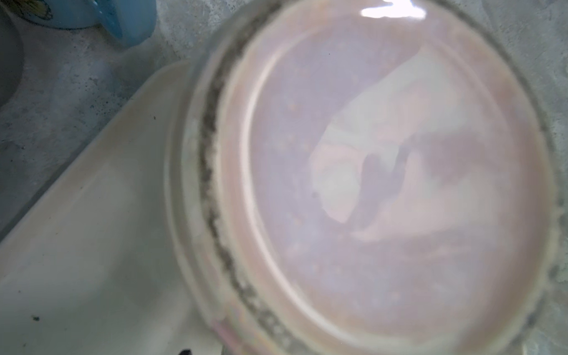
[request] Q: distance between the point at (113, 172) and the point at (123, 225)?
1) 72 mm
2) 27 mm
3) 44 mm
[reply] 2)
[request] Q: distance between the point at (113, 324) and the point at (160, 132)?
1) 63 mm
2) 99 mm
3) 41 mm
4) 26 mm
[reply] 2)
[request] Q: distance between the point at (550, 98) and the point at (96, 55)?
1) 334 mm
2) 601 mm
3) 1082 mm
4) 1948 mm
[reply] 1)
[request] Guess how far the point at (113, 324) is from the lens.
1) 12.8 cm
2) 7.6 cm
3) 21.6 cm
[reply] 1)
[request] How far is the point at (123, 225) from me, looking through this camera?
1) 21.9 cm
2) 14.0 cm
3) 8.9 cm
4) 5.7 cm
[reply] 2)
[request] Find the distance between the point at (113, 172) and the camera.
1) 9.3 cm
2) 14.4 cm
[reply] 2)
